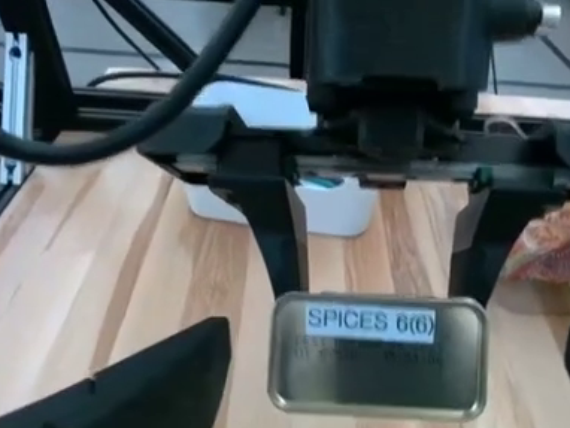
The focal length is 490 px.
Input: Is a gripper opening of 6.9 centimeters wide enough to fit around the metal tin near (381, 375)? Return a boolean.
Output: true
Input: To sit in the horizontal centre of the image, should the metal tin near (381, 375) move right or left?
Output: left
